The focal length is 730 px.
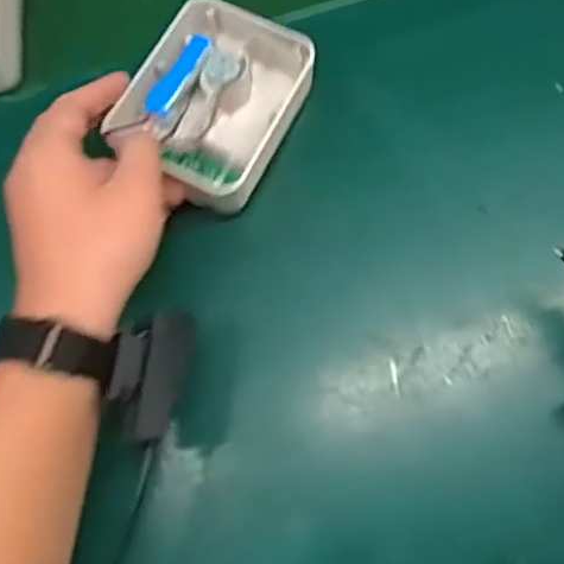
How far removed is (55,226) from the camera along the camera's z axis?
1.332ft

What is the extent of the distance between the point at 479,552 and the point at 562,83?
31.6 centimetres

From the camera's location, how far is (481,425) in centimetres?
45.7

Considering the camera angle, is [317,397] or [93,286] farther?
[317,397]

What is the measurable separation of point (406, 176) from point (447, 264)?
66mm

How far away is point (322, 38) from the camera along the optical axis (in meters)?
0.494

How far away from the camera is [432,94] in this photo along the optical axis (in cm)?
49.7

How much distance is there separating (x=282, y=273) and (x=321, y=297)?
0.099 feet

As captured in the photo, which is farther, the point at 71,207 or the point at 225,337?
the point at 225,337

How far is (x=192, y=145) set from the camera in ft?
1.582

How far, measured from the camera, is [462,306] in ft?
1.555

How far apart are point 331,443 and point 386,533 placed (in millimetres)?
60

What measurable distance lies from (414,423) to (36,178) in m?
0.265

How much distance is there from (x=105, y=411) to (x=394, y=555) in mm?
187

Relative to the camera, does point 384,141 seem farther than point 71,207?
Yes

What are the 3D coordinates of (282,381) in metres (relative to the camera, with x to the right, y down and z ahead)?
(0.002, 0.061, 0.479)

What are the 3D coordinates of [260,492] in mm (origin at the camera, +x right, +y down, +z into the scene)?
(-11, 123, 467)

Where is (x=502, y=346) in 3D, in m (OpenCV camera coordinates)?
(0.141, 0.041, 0.465)

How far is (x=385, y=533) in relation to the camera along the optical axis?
0.457m

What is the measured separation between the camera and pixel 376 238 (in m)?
0.489

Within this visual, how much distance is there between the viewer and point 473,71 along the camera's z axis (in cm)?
50.2
